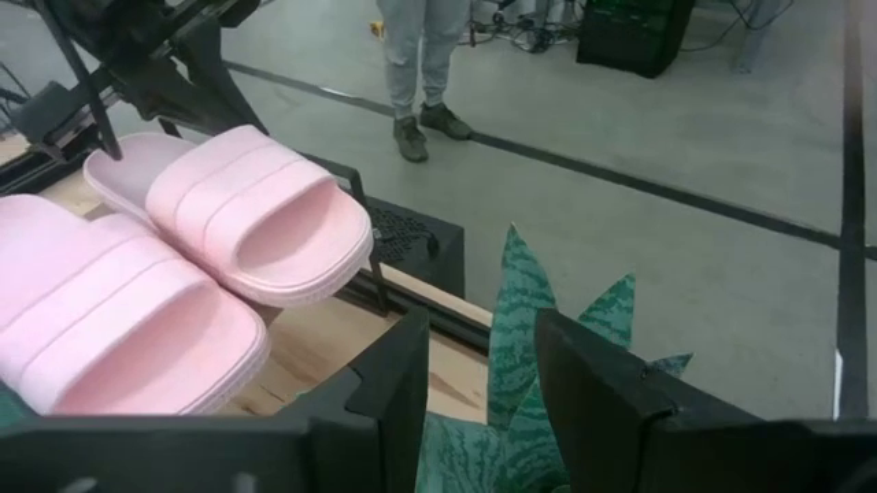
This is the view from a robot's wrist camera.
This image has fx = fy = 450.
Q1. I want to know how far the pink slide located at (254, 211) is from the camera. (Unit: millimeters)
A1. 258 mm

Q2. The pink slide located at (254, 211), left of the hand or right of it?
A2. left

